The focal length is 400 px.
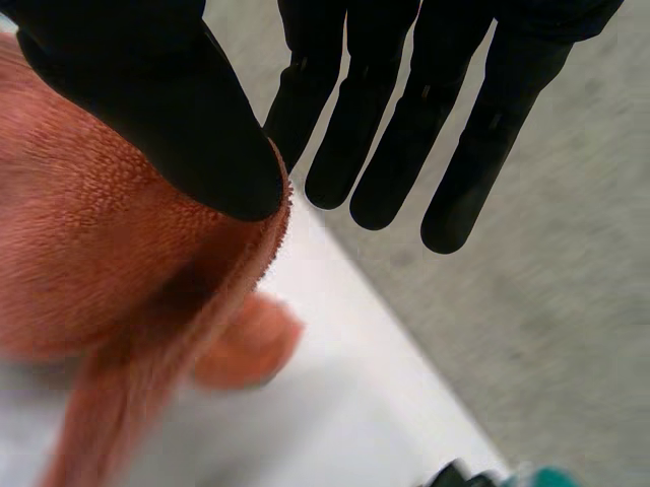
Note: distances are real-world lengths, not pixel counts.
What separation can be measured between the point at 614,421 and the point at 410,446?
277 millimetres

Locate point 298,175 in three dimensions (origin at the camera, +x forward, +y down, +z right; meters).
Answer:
(0.711, -0.116, -0.041)

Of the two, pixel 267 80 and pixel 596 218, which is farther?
pixel 267 80

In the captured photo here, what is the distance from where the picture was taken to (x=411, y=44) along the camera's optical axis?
0.613 meters

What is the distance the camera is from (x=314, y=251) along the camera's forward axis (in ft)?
1.915

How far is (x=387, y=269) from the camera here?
632mm

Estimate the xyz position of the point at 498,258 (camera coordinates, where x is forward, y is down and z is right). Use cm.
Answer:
(55.1, 2.5, 24.4)

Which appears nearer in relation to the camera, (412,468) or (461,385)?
(412,468)

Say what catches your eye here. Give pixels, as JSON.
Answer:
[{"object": "orange towel", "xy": [91, 255]}]

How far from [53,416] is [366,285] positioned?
1.553 feet

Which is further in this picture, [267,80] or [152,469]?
[267,80]

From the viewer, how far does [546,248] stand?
0.521 metres

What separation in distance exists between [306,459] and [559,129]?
19.30 inches

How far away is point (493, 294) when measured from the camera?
555 millimetres

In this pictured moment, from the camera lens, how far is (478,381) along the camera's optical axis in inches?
22.29

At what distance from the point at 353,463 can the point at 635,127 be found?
1.619ft

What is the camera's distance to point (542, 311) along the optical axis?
0.524 m

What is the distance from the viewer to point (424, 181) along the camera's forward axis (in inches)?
23.67
